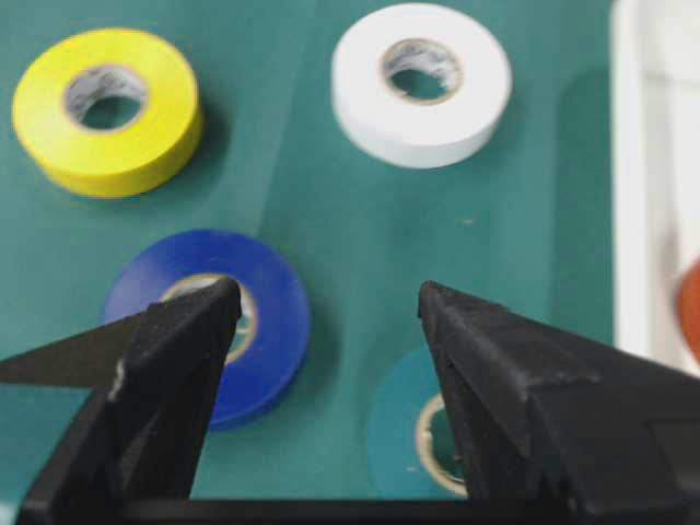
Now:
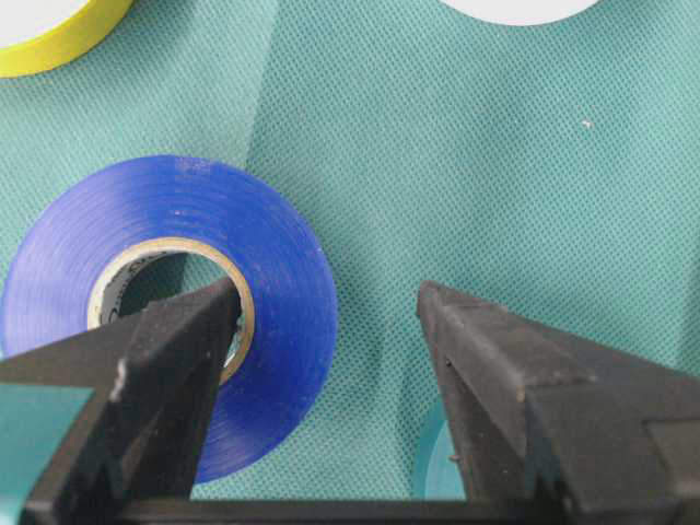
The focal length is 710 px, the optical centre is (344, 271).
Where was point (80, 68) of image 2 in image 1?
[156, 192]
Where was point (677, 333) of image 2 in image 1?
hidden
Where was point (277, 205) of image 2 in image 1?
[273, 256]
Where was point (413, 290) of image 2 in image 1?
[361, 320]
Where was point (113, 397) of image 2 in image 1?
on the gripper
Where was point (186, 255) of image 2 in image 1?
hidden
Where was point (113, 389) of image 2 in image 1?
on the gripper
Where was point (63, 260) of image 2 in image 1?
[143, 286]
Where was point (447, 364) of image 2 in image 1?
on the gripper
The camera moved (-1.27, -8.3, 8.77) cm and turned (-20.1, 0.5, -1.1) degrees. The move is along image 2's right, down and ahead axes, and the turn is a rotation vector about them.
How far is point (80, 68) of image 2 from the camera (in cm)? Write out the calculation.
In image 1: (156, 192)
Lens distortion: small
Corrected for the turn = (156, 192) rotated by (20.1, -0.5, 1.1) degrees = (132, -87)
Parallax in y = -87 − 68 = -155 px
Pixels from centre = -87 − 271 = -358 px
Depth = (focal length × move down − pixels from centre × move ahead) / parallax = (710 × (-8.3) − (-358) × 8.77) / (-155) = (-5893 − (-3139.66)) / (-155) = -2753.34 / (-155) = 17.8 cm
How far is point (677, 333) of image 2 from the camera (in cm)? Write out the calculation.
In image 1: hidden, so can't triangulate
Depth by eye ≈ 18.8 cm
